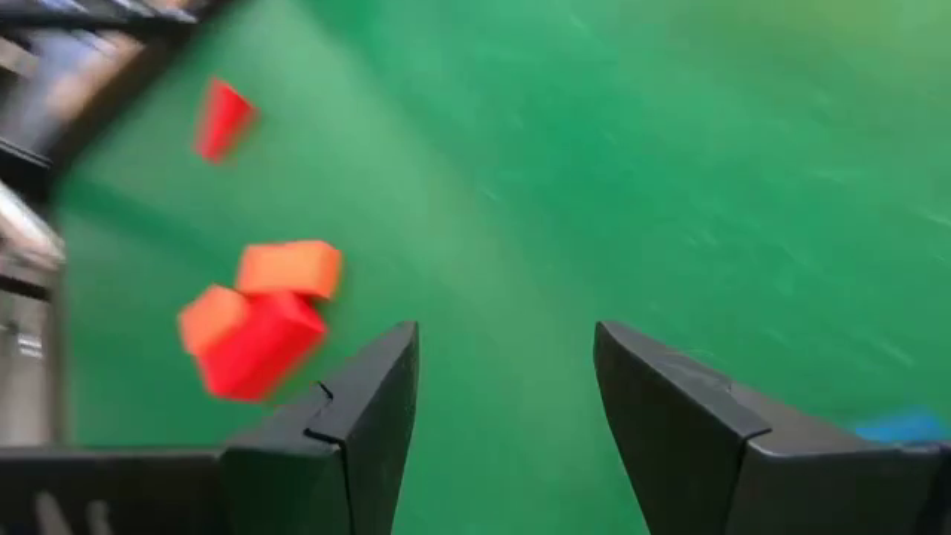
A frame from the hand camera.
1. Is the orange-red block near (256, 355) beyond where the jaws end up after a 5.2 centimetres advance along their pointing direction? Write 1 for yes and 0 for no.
1
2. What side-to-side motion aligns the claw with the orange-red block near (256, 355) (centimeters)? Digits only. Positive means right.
-13
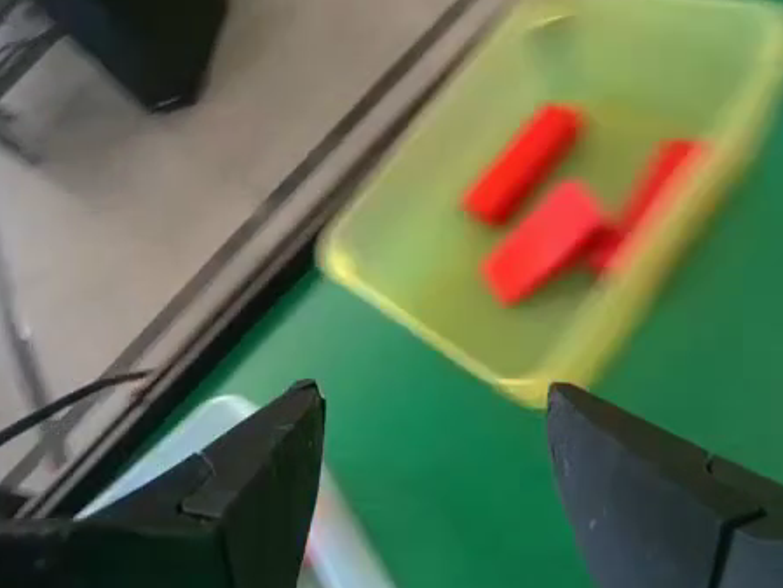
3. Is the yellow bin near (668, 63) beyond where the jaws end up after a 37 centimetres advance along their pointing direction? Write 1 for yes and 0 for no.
0
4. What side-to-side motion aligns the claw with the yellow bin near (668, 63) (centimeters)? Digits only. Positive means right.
12
